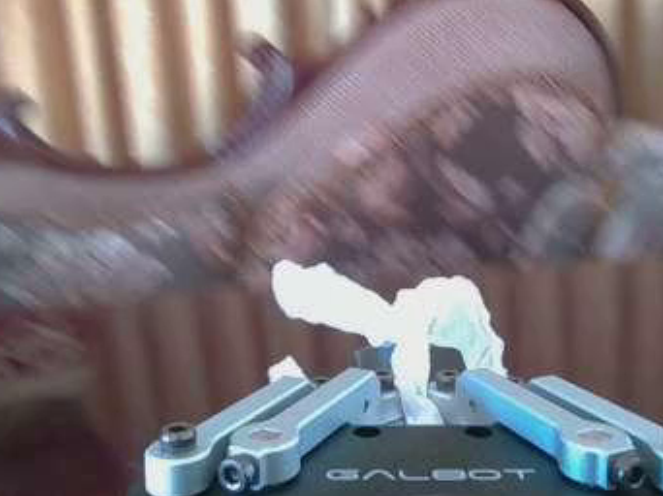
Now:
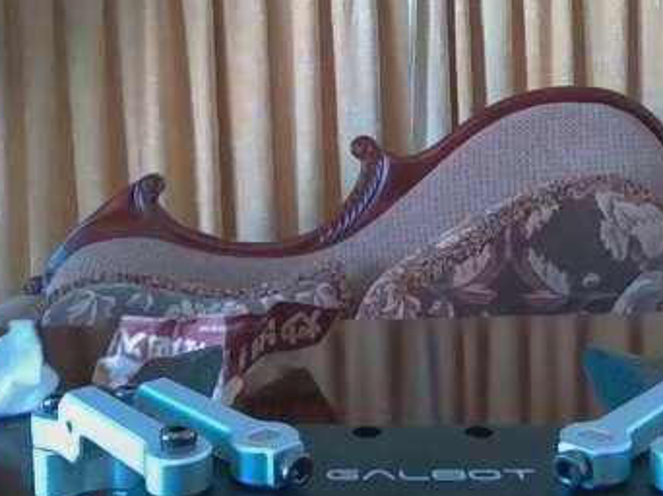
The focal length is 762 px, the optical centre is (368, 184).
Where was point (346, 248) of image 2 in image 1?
[246, 168]
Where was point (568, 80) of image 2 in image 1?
out of view
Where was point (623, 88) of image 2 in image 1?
out of view
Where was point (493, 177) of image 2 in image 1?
[404, 78]
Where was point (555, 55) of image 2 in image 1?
out of view
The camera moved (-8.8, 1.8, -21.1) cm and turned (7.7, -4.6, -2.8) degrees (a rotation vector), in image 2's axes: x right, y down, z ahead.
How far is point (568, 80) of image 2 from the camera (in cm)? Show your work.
In image 1: out of view, so can't triangulate
Estimated depth: about 239.5 cm
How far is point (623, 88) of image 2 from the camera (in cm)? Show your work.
In image 1: out of view, so can't triangulate
Estimated depth: about 241.7 cm
